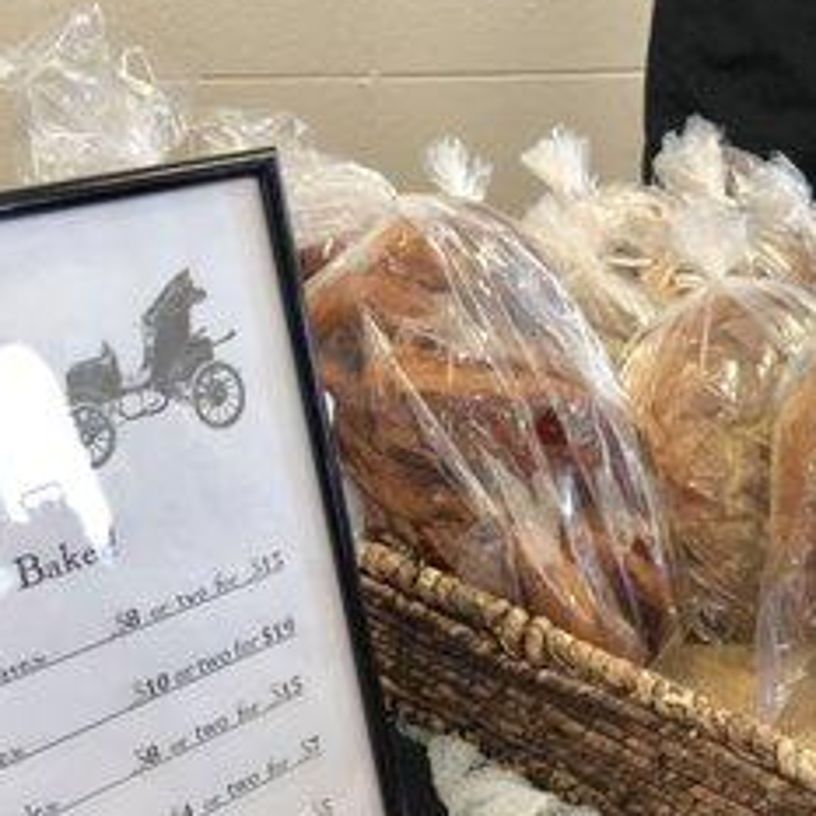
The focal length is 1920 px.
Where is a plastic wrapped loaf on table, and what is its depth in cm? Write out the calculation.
Pixel: (492, 418)
Edges: (383, 225), (632, 660)
Apparent size = √((632 - 383)² + (660 - 225)²) = 501 px
True size ≈ 25.2 cm
Distance = focal length · true size / apparent size = 1920 · 25.2 / 501 = 96.6 cm
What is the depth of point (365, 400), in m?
0.965
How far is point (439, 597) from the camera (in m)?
0.928
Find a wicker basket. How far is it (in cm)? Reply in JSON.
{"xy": [726, 751], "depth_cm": 86.1}
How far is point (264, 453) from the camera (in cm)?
81.1
